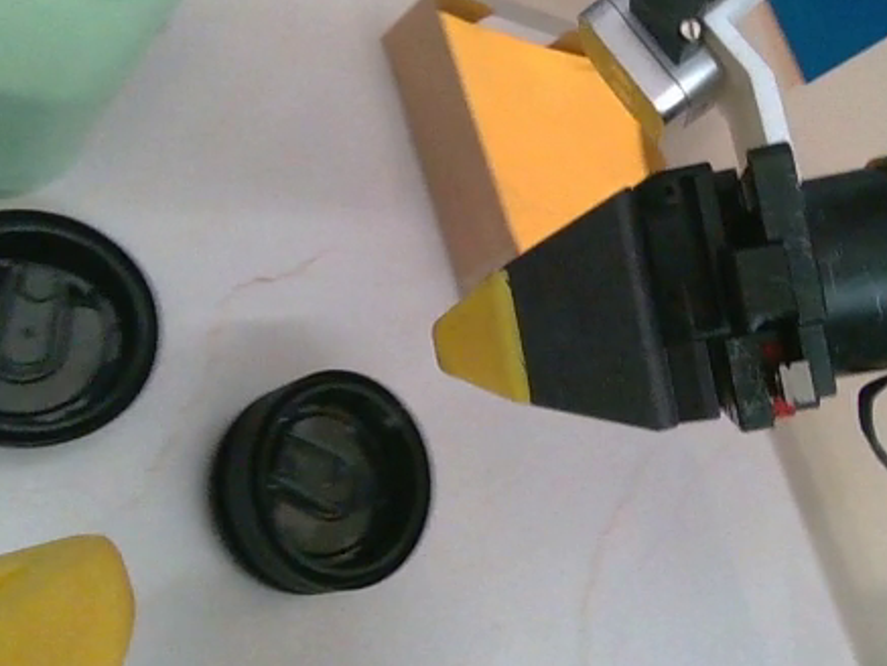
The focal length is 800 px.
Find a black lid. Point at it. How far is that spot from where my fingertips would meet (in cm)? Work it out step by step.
Where the fingertips would meet: at (526, 576), depth ≈ 9.4 cm
Black lid: at (21, 315), depth ≈ 30.4 cm
Ahead = object depth - fingertip depth = 30.4 - 9.4 = 21.0 cm
Right of the fingertips ≈ -19.0 cm
Down from the fingertips ≈ -2.1 cm
Straight-line distance = sqrt(ahead^2 + right^2 + down^2) = sqrt(21.0^2 + (-19.0)^2 + (-2.1)^2) = 28.4 cm
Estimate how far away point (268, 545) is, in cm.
29.8
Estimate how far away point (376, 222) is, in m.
0.47
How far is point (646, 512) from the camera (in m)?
0.53
